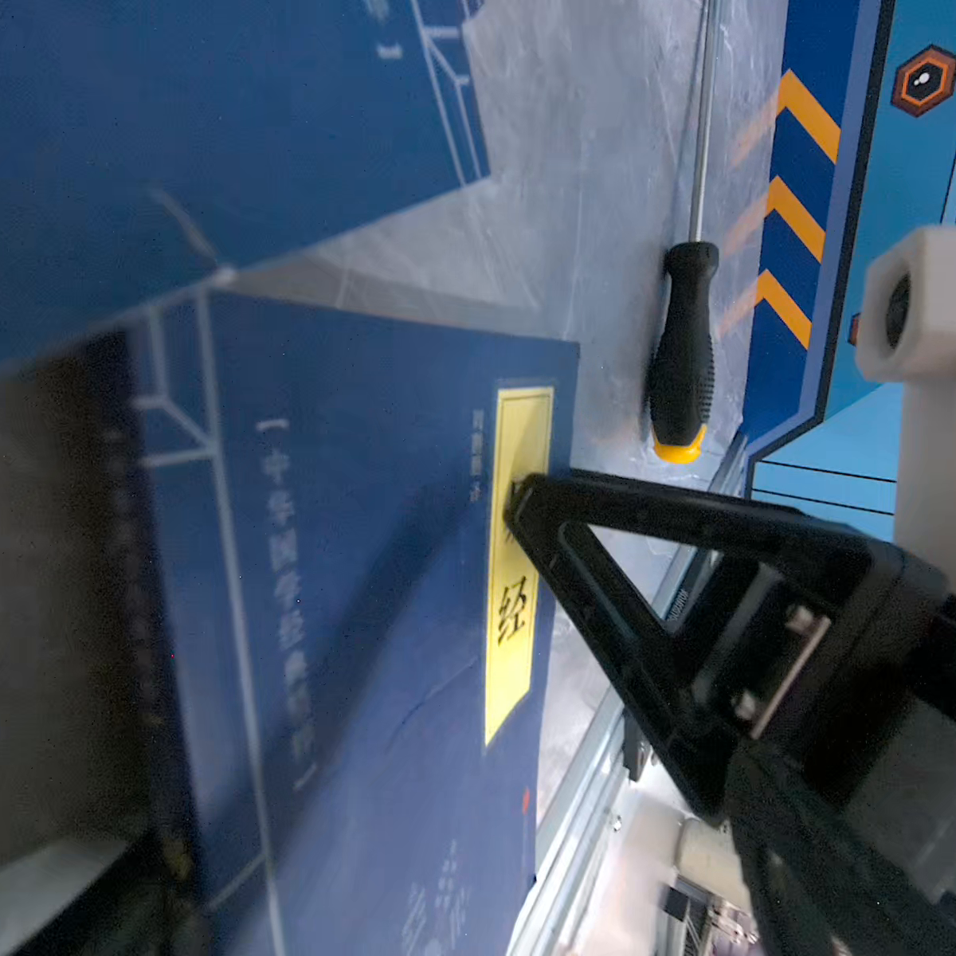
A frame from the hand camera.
<question>How far am I from the blue book at (321, 814), measured at the fingertips, in millimetres?</question>
<answer>33</answer>
